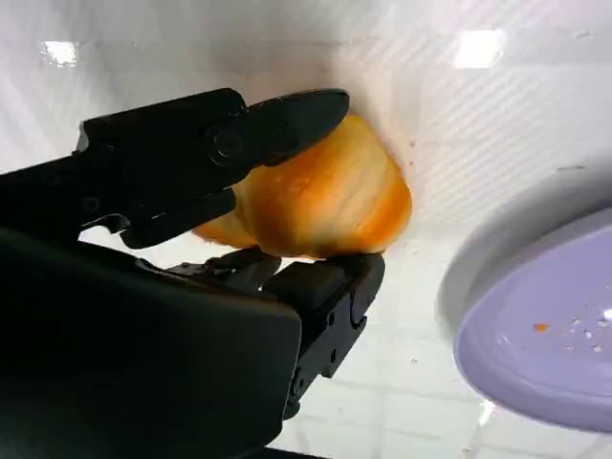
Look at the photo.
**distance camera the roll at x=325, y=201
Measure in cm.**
13.7cm.

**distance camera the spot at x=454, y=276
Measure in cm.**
20.4cm.

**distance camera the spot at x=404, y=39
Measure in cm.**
13.5cm.

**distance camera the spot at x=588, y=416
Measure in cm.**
23.1cm.

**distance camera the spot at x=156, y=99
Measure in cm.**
17.4cm.

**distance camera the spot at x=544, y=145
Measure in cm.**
14.8cm.

